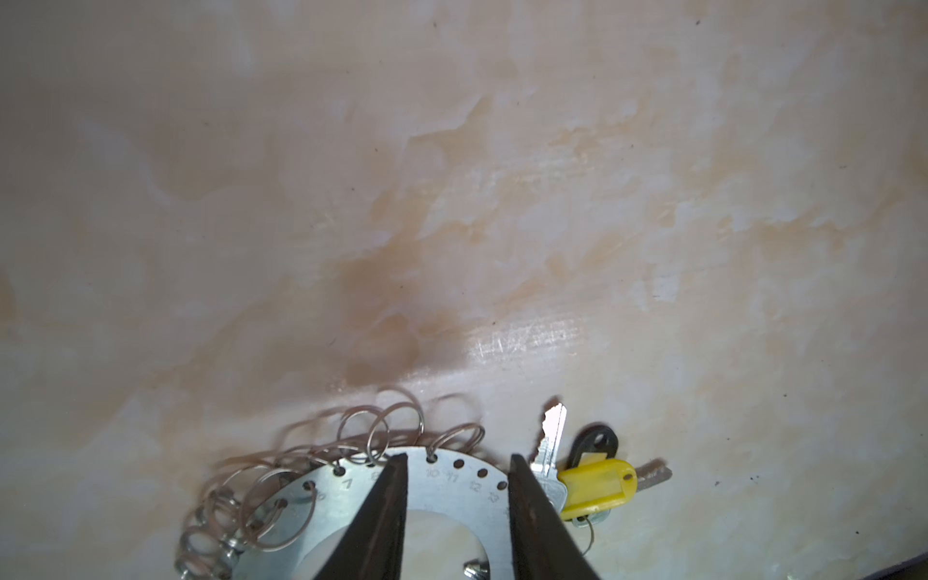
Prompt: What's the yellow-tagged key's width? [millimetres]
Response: 23 mm.

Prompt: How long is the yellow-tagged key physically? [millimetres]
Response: 32 mm.

